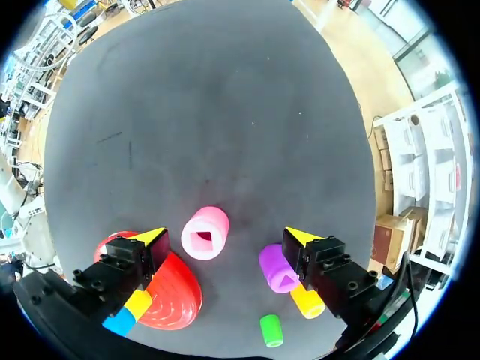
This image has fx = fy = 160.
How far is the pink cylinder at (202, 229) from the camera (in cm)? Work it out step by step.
Actual size ≈ 3.2 cm
Edges: (190, 219), (223, 247)
Size in the image = √((223 − 190)² + (247 − 219)²) = 43 px
Distance = focal length × actual size / size in the image = 160 × 3.2 / 43 = 11.9 cm
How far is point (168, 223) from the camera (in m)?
0.166
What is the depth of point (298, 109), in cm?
16.3
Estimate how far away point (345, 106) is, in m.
0.160
